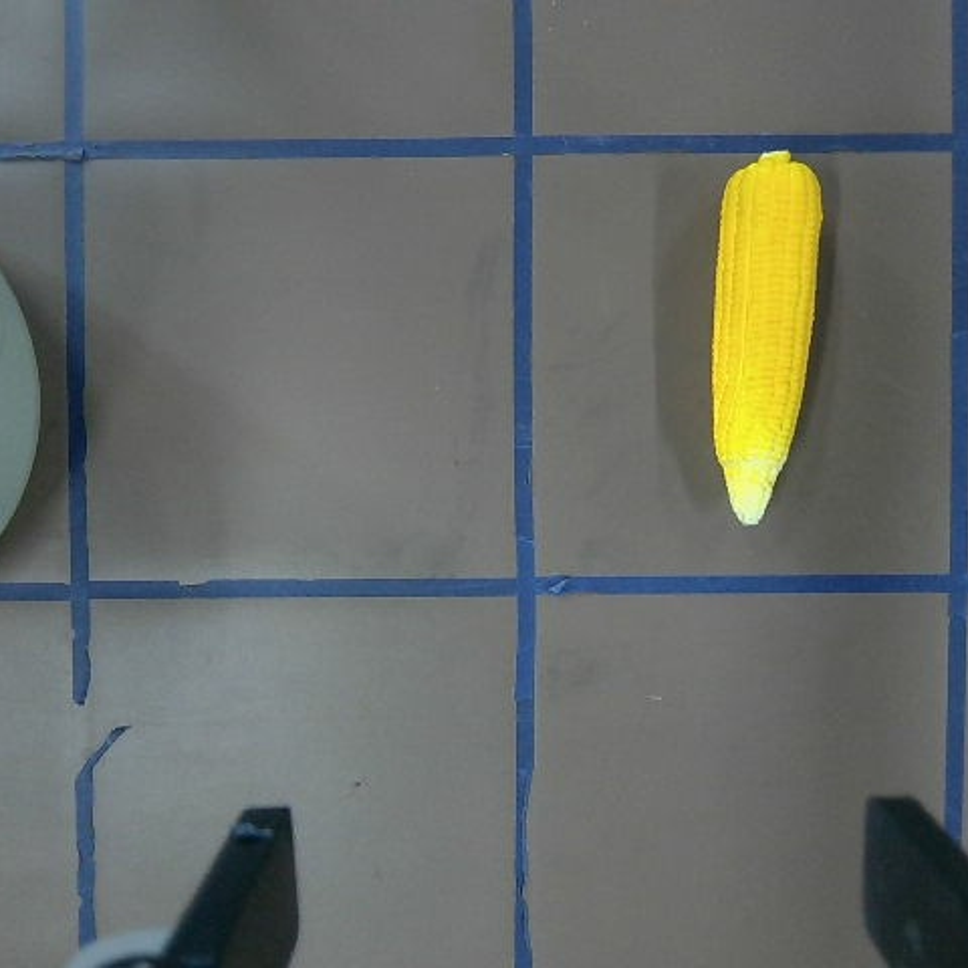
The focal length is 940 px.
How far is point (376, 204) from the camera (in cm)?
50.5
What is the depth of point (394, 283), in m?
0.507
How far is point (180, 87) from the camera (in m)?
0.502
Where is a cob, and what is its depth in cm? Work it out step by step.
Position in the image: (771, 212)
Opposite edges: (744, 523), (777, 151)
Apparent span = sqrt((777 - 744)^2 + (523 - 151)^2) = 373 px
Real span: about 18.7 cm
Distance from the camera = focal length * real span / apparent span = 940 * 18.7 / 373 = 47.1 cm
